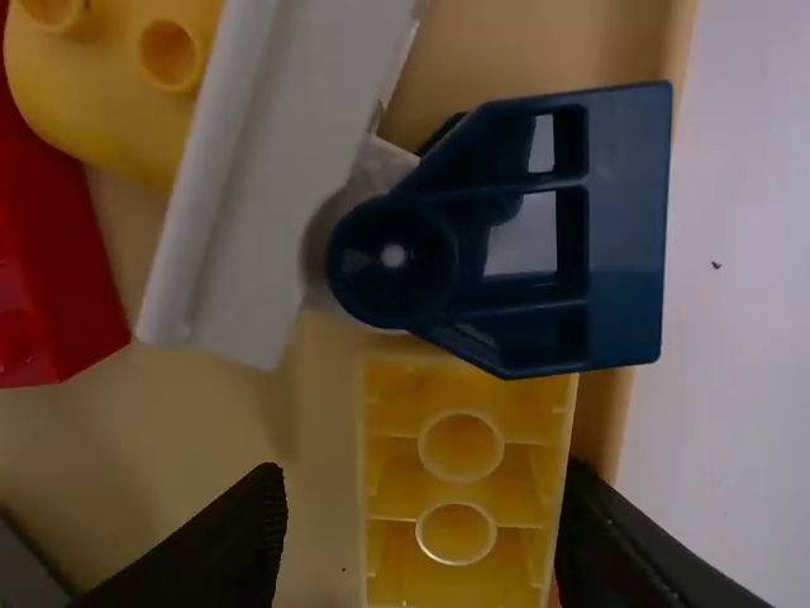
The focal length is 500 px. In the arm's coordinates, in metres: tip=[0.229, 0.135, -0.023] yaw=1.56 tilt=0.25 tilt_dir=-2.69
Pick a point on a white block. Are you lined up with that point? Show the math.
White block: pixel (272, 166)
Where the gripper would land: (418, 488)
Gap right in the picture ~ -0.012 m
Gap up in the picture ~ 0.058 m
Picture right, in the arm's axes = (cos(yaw), sin(yaw)) = (cos(1.56), sin(1.56)) = (0.011, 1.000)
Picture up, in the arm's axes = (-sin(yaw), cos(yaw)) = (-1.000, 0.011)
Move = gap right * picture right + gap up * picture up = -0.012 * (0.011, 1.000) + 0.058 * (-1.000, 0.011) = (-0.058, -0.011) m
Target = tip + move = (0.229, 0.135) + (-0.058, -0.011) = (0.171, 0.124) m
Length of the move = sqrt((-0.058)**2 + (-0.011)**2) = 0.059 m
Lined up (within 0.02 m)? 0.059 >= 0.02, so no
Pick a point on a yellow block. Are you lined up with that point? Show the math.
Yellow block: pixel (462, 487)
Where the gripper would land: (418, 488)
Gap right in the picture ~ 0.008 m
Gap up in the picture ~ 0.009 m
Picture right, in the arm's axes = (cos(yaw), sin(yaw)) = (cos(1.56), sin(1.56)) = (0.011, 1.000)
Picture up, in the arm's axes = (-sin(yaw), cos(yaw)) = (-1.000, 0.011)
Move = gap right * picture right + gap up * picture up = 0.008 * (0.011, 1.000) + 0.009 * (-1.000, 0.011) = (-0.009, 0.008) m
Target = tip + move = (0.229, 0.135) + (-0.009, 0.008) = (0.220, 0.143) m
Length of the move = sqrt((-0.009)**2 + 0.008**2) = 0.012 m
Lined up (within 0.02 m)? 0.012 < 0.02, so yes
